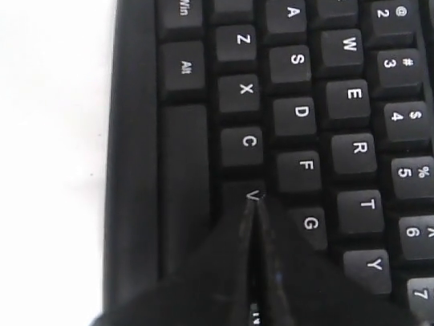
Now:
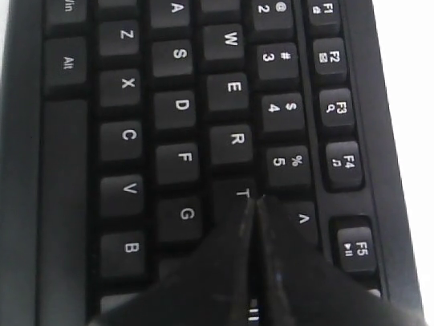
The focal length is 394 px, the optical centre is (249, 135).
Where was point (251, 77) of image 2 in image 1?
[371, 84]
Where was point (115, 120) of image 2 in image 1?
[235, 126]
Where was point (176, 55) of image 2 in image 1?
[294, 61]
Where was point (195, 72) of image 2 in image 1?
[312, 78]
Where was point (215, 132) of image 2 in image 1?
[336, 140]
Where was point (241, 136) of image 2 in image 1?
[364, 145]
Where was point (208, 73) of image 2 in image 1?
[327, 79]
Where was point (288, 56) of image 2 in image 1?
[410, 63]
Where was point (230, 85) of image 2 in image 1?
[350, 92]
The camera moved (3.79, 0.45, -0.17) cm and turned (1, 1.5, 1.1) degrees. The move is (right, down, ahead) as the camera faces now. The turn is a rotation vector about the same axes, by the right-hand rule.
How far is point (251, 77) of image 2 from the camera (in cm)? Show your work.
Match in image 1: (371, 84)
Lens distortion: small
Corrected for the turn = (371, 84) rotated by (-1, -1.5, -1.1) degrees = (359, 89)
Parallax in x = 359 - 251 = 108 px
Pixels from centre = 359 - 249 = 110 px
Depth = (focal length * move right - pixels from centre * move ahead) / parallax = (394 * 3.79 - 110 * (-0.17)) / 108 = (1493.26 - (-18.7)) / 108 = 1511.96 / 108 = 14.0 cm
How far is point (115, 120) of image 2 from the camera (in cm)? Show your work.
Match in image 1: (235, 126)
Lens distortion: small
Corrected for the turn = (235, 126) rotated by (-1, -1.5, -1.1) degrees = (225, 133)
Parallax in x = 225 - 115 = 110 px
Pixels from centre = 225 - 249 = -24 px
Depth = (focal length * move right - pixels from centre * move ahead) / parallax = (394 * 3.79 - (-24) * (-0.17)) / 110 = (1493.26 - 4.08) / 110 = 1489.18 / 110 = 13.5 cm
